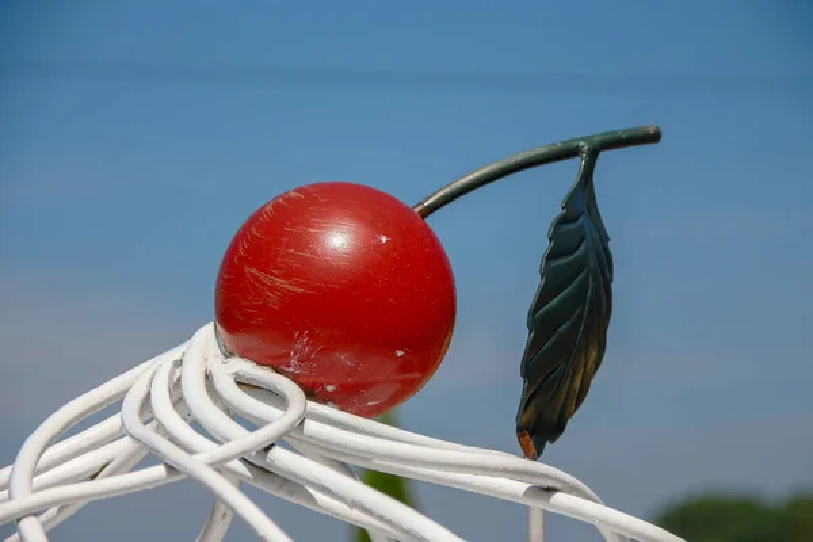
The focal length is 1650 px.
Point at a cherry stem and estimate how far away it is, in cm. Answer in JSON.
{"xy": [534, 161], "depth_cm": 108.5}
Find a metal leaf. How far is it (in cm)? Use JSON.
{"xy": [565, 317], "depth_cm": 103.7}
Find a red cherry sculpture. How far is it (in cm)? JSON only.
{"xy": [338, 294], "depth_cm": 95.0}
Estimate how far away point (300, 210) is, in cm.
98.0
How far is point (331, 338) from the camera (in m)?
0.952
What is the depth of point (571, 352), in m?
1.044
